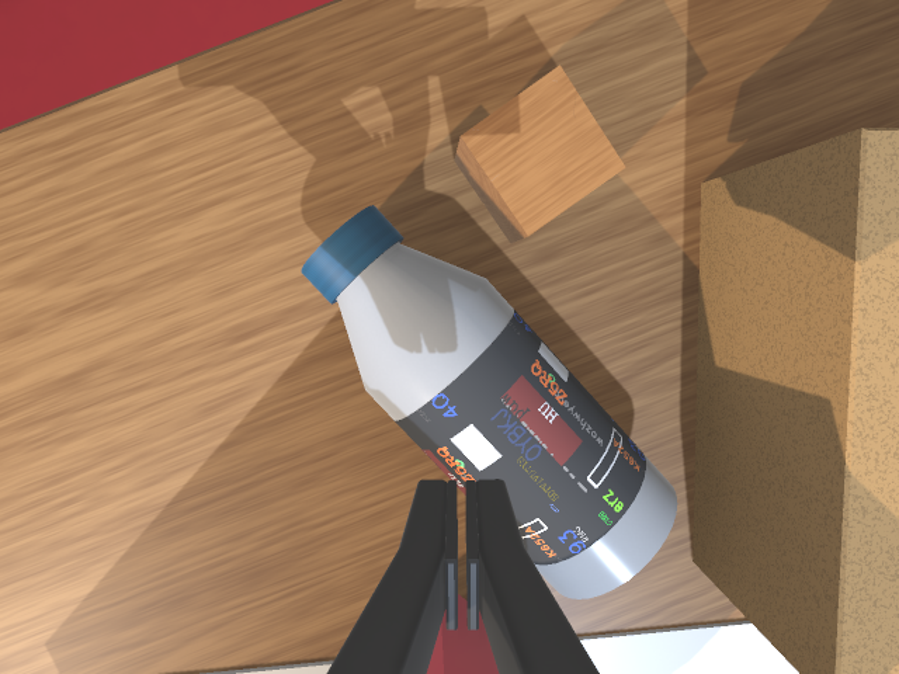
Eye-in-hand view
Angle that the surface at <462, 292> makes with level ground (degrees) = 50
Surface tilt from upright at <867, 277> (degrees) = 89
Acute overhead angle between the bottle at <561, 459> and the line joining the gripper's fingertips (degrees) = 48
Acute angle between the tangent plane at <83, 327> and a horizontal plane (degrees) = 0
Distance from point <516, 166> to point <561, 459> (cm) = 8.4
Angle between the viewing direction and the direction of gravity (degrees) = 6
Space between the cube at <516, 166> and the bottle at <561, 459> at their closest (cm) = 1.7
